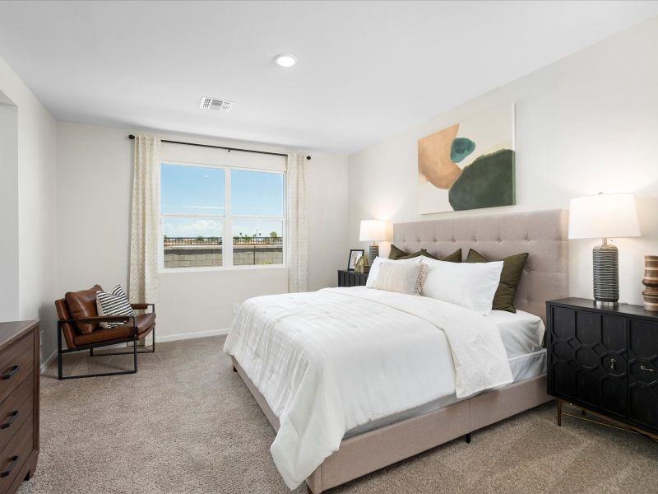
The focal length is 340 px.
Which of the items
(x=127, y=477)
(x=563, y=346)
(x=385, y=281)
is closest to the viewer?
(x=127, y=477)

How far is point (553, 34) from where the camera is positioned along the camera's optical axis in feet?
7.68

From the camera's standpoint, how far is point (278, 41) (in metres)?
2.42

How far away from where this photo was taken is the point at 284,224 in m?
5.23

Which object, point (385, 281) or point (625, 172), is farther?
point (385, 281)

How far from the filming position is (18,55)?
8.41 ft

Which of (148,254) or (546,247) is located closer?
(546,247)

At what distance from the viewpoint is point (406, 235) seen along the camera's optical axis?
4.14 m

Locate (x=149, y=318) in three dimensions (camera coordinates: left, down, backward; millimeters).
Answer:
(1931, 764, -3693)

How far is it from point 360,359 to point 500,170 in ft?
7.52

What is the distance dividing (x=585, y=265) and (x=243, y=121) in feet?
11.8

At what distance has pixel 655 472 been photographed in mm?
1825

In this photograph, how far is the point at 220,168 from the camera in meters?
4.79

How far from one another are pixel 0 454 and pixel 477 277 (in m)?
2.90

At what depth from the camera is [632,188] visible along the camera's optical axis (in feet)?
7.54

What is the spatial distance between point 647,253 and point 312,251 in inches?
152

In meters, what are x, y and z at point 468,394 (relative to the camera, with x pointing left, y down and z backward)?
(-0.80, 0.85, -1.98)

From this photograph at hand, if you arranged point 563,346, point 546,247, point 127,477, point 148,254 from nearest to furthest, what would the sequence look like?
point 127,477, point 563,346, point 546,247, point 148,254

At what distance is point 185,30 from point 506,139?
2678 mm

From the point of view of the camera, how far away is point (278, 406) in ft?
6.22

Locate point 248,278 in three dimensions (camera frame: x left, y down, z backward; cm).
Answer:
(115, 45, -491)

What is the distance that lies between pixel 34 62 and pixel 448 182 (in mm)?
3732

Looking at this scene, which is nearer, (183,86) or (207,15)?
(207,15)
